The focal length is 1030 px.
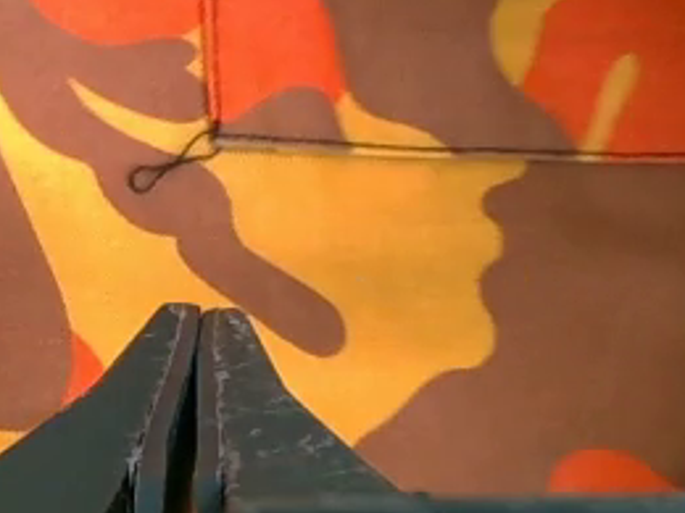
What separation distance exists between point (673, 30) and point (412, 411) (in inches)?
4.77

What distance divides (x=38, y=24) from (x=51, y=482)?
150 mm

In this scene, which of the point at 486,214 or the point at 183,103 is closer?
the point at 183,103

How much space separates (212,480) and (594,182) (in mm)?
198

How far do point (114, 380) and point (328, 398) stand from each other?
0.415 ft

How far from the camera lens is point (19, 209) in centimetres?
20.6

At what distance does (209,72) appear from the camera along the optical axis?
226mm

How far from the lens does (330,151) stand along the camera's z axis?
238mm

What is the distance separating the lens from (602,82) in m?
0.266

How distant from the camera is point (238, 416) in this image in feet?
0.327

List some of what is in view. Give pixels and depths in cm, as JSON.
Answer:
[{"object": "flat fabric", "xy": [493, 251], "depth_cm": 25.6}]

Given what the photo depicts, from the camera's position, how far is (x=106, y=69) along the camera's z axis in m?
0.216

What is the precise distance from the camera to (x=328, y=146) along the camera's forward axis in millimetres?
237

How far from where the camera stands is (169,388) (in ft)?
0.368

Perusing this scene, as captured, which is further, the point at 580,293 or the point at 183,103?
the point at 580,293

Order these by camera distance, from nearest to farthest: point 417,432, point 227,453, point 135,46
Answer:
1. point 227,453
2. point 135,46
3. point 417,432

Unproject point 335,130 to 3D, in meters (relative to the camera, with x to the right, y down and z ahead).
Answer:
(-0.002, -0.029, 0.238)

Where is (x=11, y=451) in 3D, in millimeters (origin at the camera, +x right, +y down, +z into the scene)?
(-29, 17, 90)
